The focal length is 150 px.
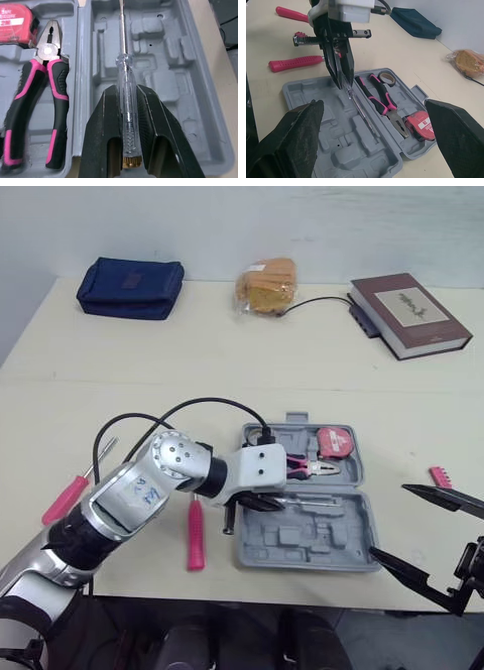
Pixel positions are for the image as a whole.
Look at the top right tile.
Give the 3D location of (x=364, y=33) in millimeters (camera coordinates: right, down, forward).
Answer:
(0, -95, 242)

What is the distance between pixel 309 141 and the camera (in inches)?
2.84

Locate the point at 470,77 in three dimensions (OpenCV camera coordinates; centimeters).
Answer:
(37.3, -4.7, 51.2)

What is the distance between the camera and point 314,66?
1.021ft

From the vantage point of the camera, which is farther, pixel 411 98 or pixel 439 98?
pixel 439 98

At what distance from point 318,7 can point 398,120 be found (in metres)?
0.21

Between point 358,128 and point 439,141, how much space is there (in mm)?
152

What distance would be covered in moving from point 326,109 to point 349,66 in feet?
0.25

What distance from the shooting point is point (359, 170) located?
18.6 cm

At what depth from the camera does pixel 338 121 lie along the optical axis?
227 millimetres

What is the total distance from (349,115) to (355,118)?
0.51 inches

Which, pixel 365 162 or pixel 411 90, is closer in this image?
pixel 365 162

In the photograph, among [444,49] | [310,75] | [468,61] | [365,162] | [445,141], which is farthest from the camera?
[444,49]

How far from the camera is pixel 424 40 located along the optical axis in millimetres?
650

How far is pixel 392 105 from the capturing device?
275 millimetres

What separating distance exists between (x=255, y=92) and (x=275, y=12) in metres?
0.30

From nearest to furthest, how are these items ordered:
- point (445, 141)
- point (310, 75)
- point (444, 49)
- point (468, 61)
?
1. point (445, 141)
2. point (310, 75)
3. point (468, 61)
4. point (444, 49)

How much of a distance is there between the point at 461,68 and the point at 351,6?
52.7 cm

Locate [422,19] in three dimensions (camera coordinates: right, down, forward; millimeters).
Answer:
(281, -349, 708)

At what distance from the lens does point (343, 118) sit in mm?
235

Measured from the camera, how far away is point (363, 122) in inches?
9.24

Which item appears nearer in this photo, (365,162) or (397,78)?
(365,162)

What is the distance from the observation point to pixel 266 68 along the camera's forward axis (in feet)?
0.89
